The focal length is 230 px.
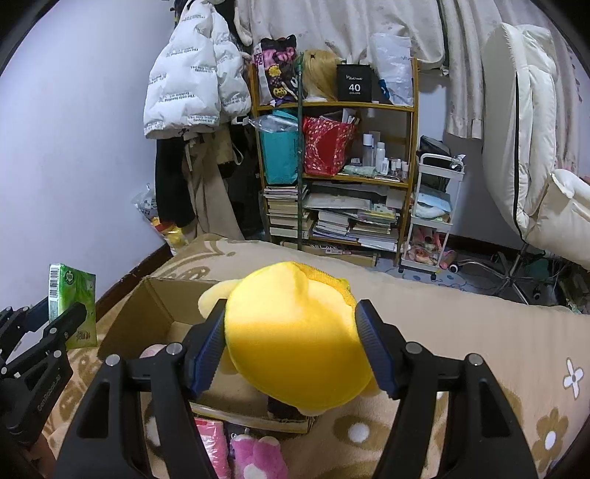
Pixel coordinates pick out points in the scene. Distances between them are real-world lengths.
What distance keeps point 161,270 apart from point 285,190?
2.170 feet

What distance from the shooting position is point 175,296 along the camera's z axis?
0.934 feet

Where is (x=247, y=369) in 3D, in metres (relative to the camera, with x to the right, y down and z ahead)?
(-0.021, 0.057, 0.092)

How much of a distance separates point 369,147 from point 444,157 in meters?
0.335

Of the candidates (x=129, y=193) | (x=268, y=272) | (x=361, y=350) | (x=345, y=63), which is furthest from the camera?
(x=129, y=193)

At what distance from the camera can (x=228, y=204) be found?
3.490 feet

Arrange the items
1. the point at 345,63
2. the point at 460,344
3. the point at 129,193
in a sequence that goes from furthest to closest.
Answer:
the point at 129,193 → the point at 345,63 → the point at 460,344

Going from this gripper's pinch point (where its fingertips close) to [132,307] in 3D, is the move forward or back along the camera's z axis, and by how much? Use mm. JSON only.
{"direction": "forward", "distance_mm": 108}

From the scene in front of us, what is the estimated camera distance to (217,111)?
68.7 cm

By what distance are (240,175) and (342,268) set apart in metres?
0.852

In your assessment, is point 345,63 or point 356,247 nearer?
point 345,63

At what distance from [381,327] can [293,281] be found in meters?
0.050

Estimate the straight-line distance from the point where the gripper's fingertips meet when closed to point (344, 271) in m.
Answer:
0.331

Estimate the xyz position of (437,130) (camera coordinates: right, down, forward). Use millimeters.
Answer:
(710, -565, 861)

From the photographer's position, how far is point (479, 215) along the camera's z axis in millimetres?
968

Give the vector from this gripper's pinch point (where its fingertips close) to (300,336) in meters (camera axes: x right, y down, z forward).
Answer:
(0.002, 0.005, -0.033)

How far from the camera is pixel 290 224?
109.8cm

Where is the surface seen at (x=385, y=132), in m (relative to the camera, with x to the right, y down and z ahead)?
(0.446, -0.551, 0.958)

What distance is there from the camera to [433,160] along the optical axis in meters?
0.712

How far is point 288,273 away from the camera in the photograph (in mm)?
118

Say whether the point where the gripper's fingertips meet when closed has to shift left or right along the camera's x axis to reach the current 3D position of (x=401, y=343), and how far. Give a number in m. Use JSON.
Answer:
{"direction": "right", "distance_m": 0.039}

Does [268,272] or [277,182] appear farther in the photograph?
[277,182]

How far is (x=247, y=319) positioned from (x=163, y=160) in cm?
102.3

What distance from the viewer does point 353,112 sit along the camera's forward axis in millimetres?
797

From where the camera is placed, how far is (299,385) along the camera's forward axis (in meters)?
0.089

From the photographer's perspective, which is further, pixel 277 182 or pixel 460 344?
pixel 277 182

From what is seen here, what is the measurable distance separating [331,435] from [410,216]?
2.952 feet
